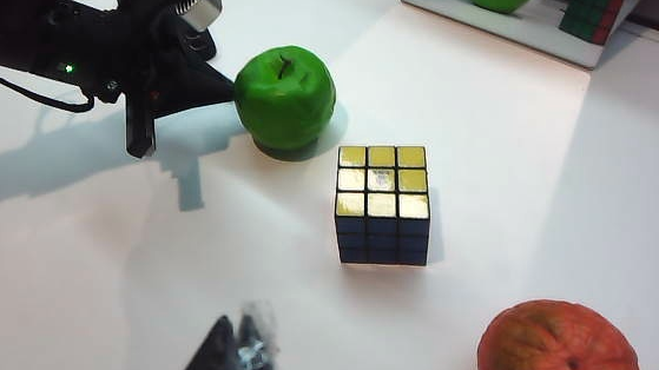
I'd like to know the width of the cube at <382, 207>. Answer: 56 millimetres.
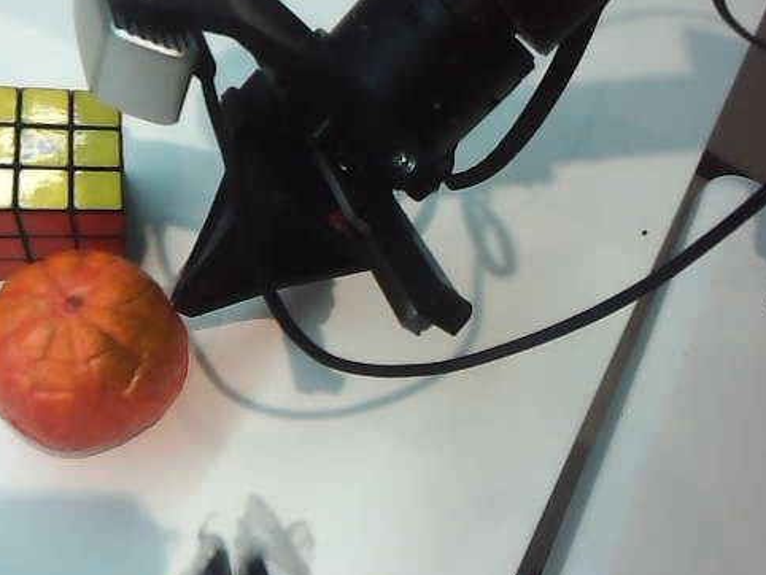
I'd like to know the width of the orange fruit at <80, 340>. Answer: 70 millimetres.
